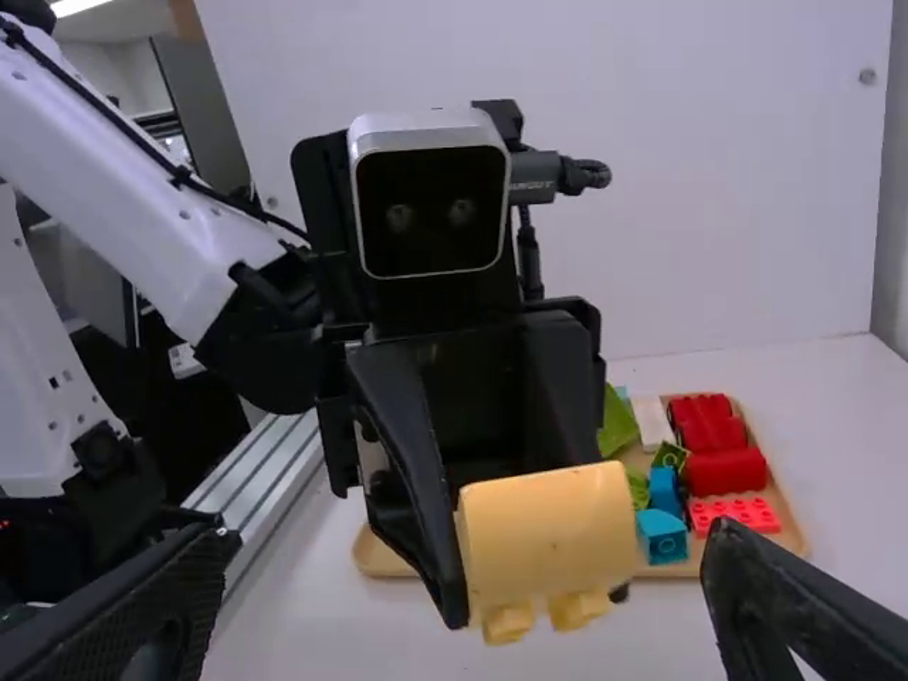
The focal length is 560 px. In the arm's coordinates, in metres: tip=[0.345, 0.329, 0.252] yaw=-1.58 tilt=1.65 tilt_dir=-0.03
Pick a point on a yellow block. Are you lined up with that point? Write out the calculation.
Yellow block: at (552, 536)
Where the gripper would land, going straight down: (465, 573)
Gap right in the picture ≈ 0.016 m
Gap up in the picture ≈ 0.004 m
Picture right, in the arm's axes = (cos(yaw), sin(yaw)) = (cos(-1.58), sin(-1.58)) = (-0.009, -1.000)
Picture up, in the arm's axes = (-sin(yaw), cos(yaw)) = (1.000, -0.009)
Move = gap right * picture right + gap up * picture up = 0.016 * (-0.009, -1.000) + 0.004 * (1.000, -0.009) = (0.004, -0.016) m
Target = tip + move = (0.345, 0.329) + (0.004, -0.016) = (0.349, 0.313) m
Distance to move = sqrt(0.004^2 + (-0.016)^2) = 0.016 m
Lined up (within 0.02 m)? 0.016 < 0.02, so yes
